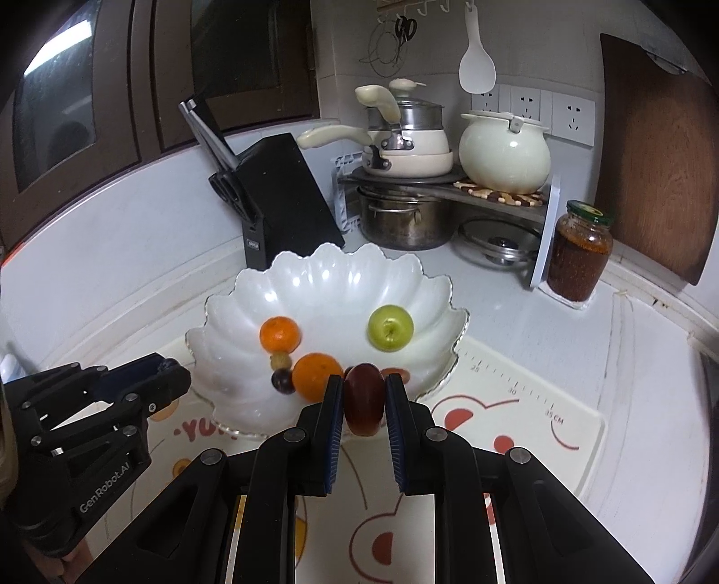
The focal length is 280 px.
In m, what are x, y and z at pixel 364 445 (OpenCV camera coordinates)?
(0.001, 0.121, 0.226)

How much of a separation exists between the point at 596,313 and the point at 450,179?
1.095ft

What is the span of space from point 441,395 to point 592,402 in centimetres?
18.5

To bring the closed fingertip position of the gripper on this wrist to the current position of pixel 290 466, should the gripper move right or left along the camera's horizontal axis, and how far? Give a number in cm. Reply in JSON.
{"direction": "left", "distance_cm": 2.1}

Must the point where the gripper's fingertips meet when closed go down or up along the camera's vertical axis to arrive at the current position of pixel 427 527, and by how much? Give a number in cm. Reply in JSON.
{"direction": "down", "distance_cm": 13.1}

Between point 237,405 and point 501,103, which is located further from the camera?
point 501,103

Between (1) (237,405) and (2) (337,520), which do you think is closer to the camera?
(2) (337,520)

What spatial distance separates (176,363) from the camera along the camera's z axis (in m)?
0.145

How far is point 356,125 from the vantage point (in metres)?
0.525

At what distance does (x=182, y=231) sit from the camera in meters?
0.387

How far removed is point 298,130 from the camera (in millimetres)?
455

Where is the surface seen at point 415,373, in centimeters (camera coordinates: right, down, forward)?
(5.1, 6.2, 26.2)

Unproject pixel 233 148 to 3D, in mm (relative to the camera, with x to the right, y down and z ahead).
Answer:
(-227, -283, 388)

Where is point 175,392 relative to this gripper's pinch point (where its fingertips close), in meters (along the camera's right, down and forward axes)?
(-0.114, 0.014, 0.004)

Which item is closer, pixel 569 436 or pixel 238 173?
pixel 569 436

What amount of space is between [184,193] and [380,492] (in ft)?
1.613

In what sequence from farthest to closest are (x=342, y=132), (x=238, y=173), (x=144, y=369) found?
(x=342, y=132) → (x=238, y=173) → (x=144, y=369)

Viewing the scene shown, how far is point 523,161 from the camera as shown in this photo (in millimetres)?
318

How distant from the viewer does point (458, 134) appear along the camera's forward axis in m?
0.482

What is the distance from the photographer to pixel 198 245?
0.422 meters

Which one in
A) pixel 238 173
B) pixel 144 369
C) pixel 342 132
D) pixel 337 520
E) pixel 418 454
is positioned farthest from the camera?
pixel 342 132

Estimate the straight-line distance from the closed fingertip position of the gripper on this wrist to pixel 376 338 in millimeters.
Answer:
157

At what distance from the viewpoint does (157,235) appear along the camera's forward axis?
0.355 meters

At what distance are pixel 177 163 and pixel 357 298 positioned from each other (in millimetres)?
368

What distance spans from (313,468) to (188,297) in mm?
475

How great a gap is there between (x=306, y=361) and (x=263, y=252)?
0.232 metres

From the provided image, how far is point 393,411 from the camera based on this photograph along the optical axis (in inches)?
3.56
